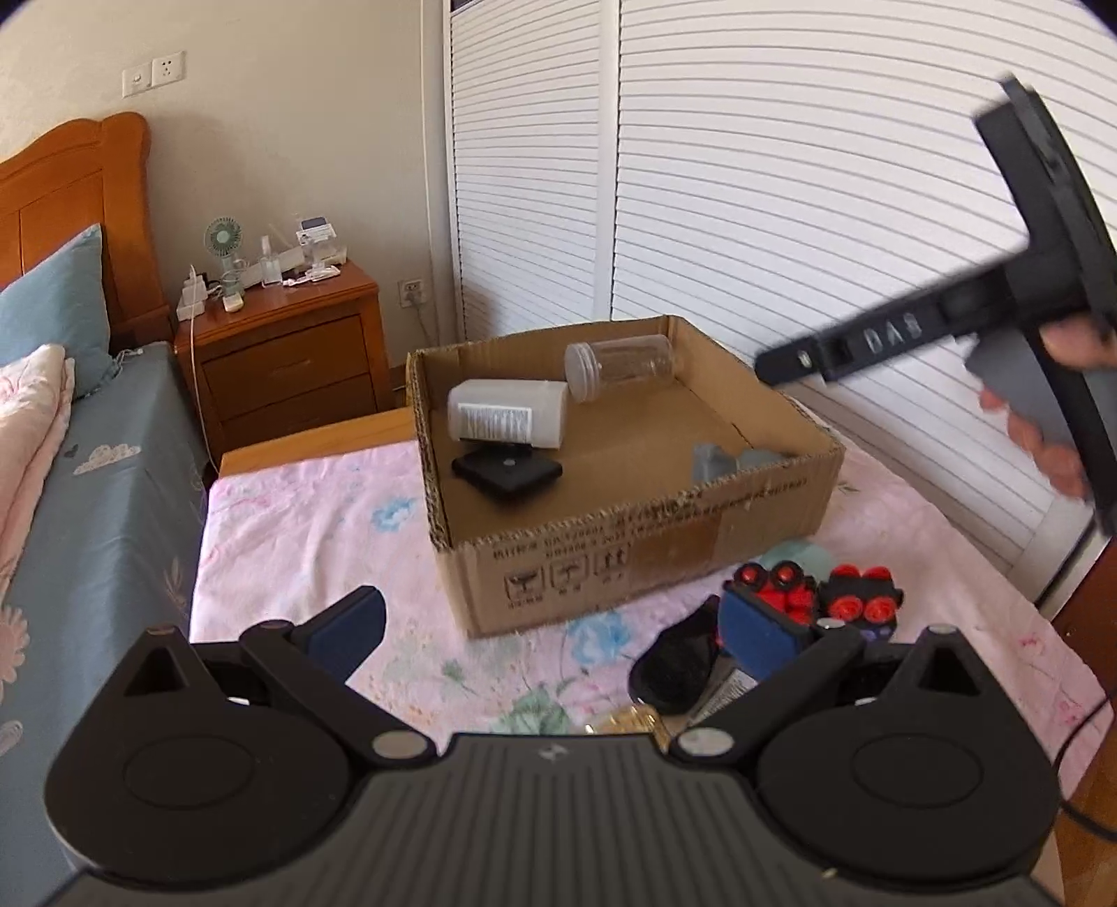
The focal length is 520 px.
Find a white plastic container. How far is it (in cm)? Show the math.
Position in the image: (486, 407)
Edge pixels: (448, 408), (565, 416)
Apparent span = √((565 - 448)² + (416 - 408)²) = 117 px
Actual span ≈ 8.5 cm
Depth = focal length × actual span / apparent span = 520 × 8.5 / 117 = 37.8 cm
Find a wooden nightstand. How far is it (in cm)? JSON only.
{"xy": [300, 360], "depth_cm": 102.6}
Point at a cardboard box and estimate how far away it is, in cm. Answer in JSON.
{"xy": [622, 527], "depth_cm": 25.7}
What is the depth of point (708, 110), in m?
0.541
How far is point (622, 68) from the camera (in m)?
0.620
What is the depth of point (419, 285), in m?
1.487
